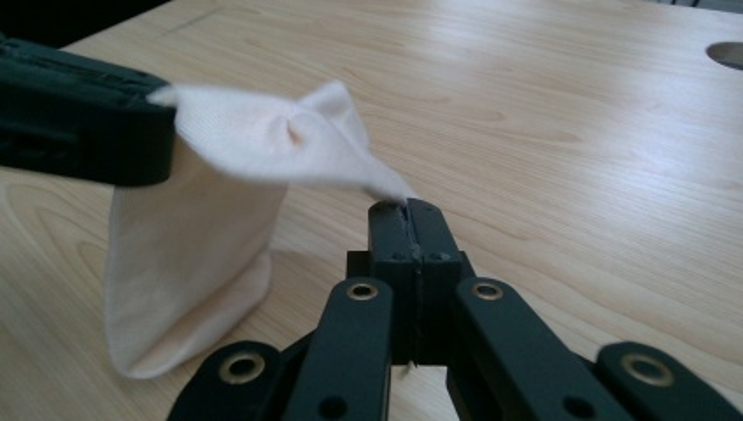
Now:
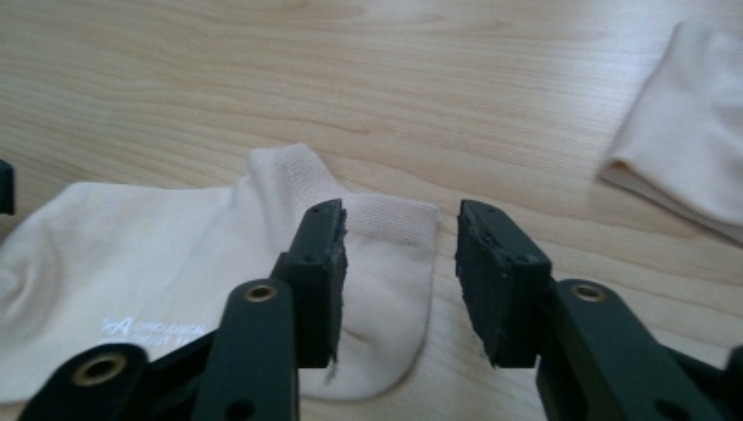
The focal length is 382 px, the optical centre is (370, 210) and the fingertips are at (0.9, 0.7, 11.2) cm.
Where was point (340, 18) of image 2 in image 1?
[482, 120]
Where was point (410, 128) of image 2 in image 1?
[565, 243]
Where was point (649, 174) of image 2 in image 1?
out of view
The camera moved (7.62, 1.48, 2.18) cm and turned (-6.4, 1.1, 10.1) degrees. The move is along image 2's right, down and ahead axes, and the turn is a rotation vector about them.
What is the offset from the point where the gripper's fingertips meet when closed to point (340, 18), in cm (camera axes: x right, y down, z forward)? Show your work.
In image 1: (482, 120)
Lens distortion: small
Corrected for the turn = (482, 120) rotated by (6.4, -1.1, -10.1) degrees = (456, 56)
Disparity in x = 456 - 340 = 116 px
Pixels from centre = 456 - 370 = 86 px
Depth = (focal length * move right - pixels from centre * move ahead) / disparity = (382 * 7.62 - 86 * 2.18) / 116 = (2910.84 - 187.48) / 116 = 2723.36 / 116 = 23.5 cm
Right of the camera = (x - centre x) * depth / focal length = (340 - 370) * 23.5 / 382 = -1.8 cm
Down from the camera = (y - centre y) * depth / focal length = (18 - 210) * 23.5 / 382 = -11.8 cm
From the fingertips = (right, down, depth) - fingertips = (-1.8, -11.8, 23.5) - (0.9, 0.7, 11.2) = (-2.7, -12.5, 12.3) cm
Would the fingertips close on that exact spot? no
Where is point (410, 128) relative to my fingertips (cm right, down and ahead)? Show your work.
In image 1: (565, 243)
Lens distortion: small
Corrected for the turn = (565, 243) rotated by (6.4, -1.1, -10.1) degrees = (555, 167)
Disparity in x = 555 - 410 = 145 px
Pixels from centre = 555 - 370 = 185 px
Depth = (focal length * move right - pixels from centre * move ahead) / disparity = (382 * 7.62 - 185 * 2.18) / 145 = (2910.84 - 403.3) / 145 = 2507.54 / 145 = 17.3 cm
Right of the camera = (x - centre x) * depth / focal length = (410 - 370) * 17.3 / 382 = 1.8 cm
Down from the camera = (y - centre y) * depth / focal length = (128 - 210) * 17.3 / 382 = -3.7 cm
From the fingertips = (right, down, depth) - fingertips = (1.8, -3.7, 17.3) - (0.9, 0.7, 11.2) = (0.9, -4.4, 6.1) cm
Would the fingertips close on that exact spot? no
